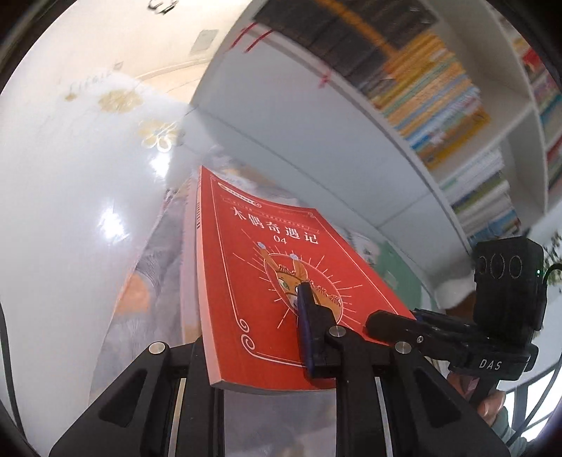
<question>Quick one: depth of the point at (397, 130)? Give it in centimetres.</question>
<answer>34.7 cm.</answer>
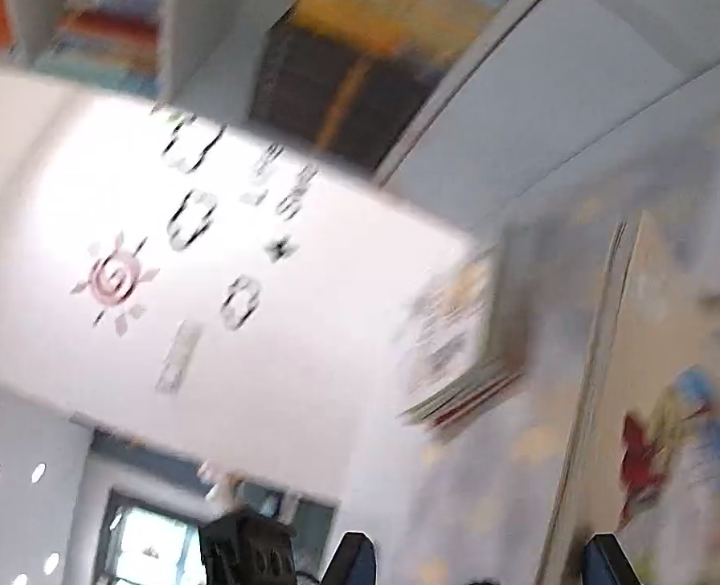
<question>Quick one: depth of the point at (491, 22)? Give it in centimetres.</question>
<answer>49.2 cm.</answer>
